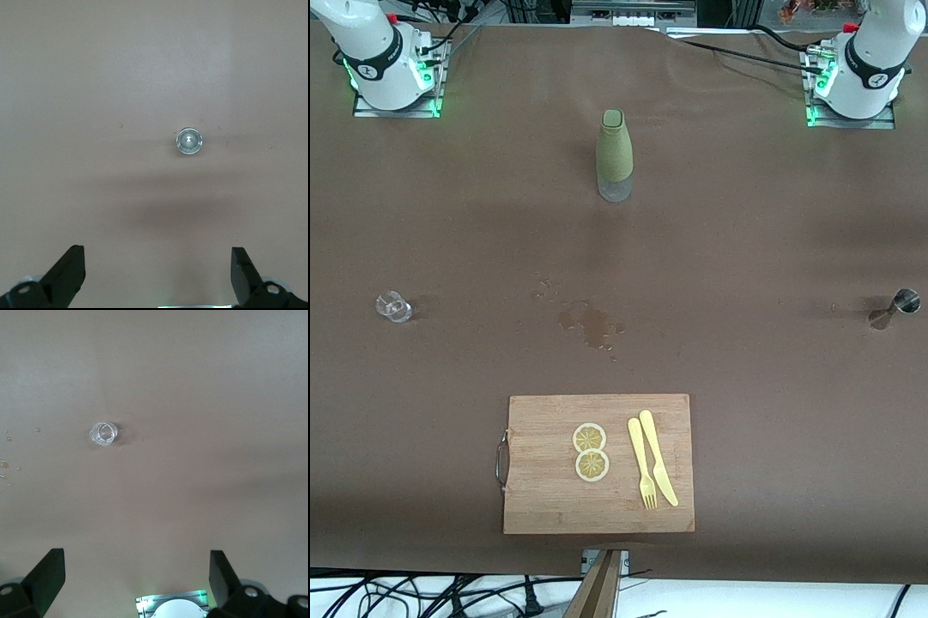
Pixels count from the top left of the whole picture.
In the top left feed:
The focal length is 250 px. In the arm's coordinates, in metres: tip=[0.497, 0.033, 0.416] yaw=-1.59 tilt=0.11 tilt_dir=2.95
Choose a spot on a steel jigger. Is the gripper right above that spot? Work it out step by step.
Steel jigger: at (189, 141)
Going straight down, the gripper lands at: (173, 146)
Error right in the picture ≈ 0.034 m
Error up in the picture ≈ 0.025 m
Picture right, in the arm's axes = (cos(yaw), sin(yaw)) = (cos(-1.59), sin(-1.59)) = (-0.019, -1.000)
Picture up, in the arm's axes = (-sin(yaw), cos(yaw)) = (1.000, -0.019)
Move = error right * picture right + error up * picture up = 0.034 * (-0.019, -1.000) + 0.025 * (1.000, -0.019) = (0.024, -0.034) m
New position = tip + move = (0.497, 0.033) + (0.024, -0.034) = (0.521, -0.001) m
Distance to move = sqrt(0.024^2 + (-0.034)^2) = 0.042 m
Lined up (within 0.02 m)? 0.042 >= 0.02, so no
